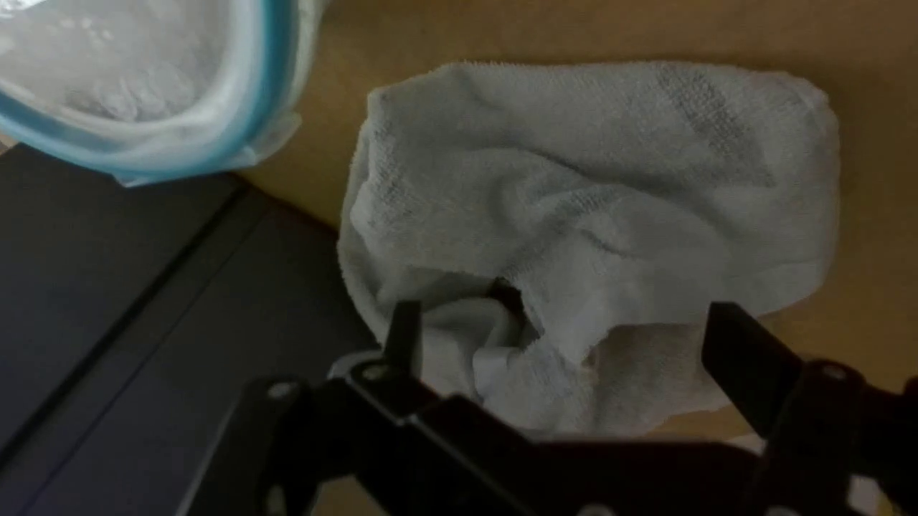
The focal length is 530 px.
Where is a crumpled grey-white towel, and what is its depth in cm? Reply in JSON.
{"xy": [588, 186], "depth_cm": 18.0}
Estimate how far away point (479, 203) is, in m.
0.186
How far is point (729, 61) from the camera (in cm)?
16.7
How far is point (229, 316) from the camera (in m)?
0.237
